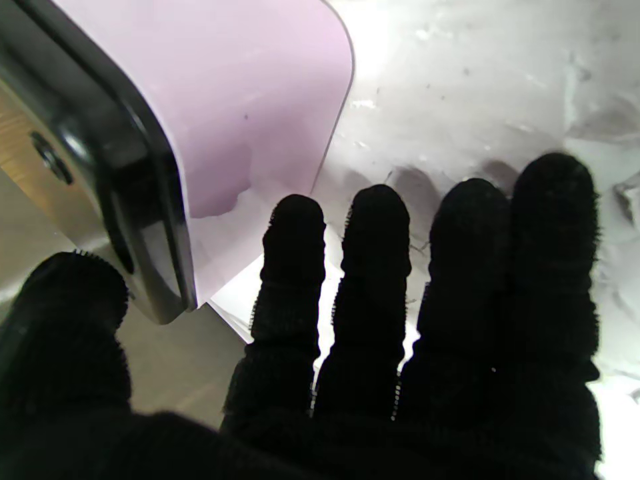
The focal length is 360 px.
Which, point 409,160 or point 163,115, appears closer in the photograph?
point 163,115

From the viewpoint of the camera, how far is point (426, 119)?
9.9cm

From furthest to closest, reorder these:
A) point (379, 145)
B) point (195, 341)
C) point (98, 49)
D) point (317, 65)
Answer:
point (195, 341)
point (379, 145)
point (317, 65)
point (98, 49)

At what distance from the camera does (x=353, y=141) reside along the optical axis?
4.82 inches

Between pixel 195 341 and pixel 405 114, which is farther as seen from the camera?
pixel 195 341

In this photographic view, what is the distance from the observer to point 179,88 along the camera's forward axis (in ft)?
0.239

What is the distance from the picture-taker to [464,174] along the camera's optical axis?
10.0 cm

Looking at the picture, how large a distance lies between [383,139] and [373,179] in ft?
0.053

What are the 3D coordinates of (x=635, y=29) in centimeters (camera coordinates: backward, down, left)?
(-6.0, -3.7, -5.5)

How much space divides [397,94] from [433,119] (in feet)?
0.041

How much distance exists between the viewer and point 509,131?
0.279ft

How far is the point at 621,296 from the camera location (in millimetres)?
87

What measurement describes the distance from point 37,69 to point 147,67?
0.056 ft

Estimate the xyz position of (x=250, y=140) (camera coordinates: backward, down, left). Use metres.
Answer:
(-0.091, -0.024, 0.017)

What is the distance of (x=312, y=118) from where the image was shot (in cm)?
10.6

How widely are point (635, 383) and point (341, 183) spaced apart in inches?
4.37

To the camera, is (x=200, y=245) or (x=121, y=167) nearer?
(x=121, y=167)

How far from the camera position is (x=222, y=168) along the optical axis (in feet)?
0.292

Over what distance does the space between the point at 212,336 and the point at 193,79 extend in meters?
0.363

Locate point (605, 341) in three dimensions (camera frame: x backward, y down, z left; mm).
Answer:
(-97, 29, -81)

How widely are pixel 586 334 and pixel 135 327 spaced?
1.345ft

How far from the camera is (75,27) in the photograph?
0.069 meters

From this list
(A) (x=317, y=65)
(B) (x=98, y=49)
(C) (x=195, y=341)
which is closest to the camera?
(B) (x=98, y=49)
